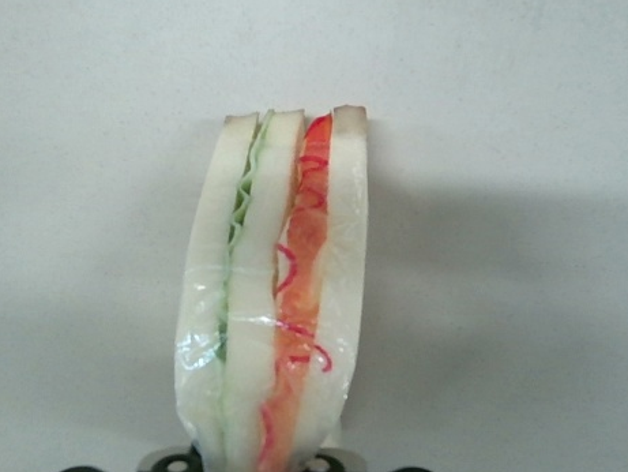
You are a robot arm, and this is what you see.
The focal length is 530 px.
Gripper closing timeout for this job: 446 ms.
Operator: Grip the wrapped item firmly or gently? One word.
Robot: Gently
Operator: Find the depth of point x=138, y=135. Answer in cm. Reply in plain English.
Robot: I'd estimate 19.8 centimeters.
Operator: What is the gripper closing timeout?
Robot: 446 ms
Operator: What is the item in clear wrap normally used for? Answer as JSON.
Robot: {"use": "eating"}
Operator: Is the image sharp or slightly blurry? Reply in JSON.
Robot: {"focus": "slightly blurry"}
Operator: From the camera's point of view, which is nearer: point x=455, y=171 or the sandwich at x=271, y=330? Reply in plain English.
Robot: That's the sandwich at x=271, y=330.
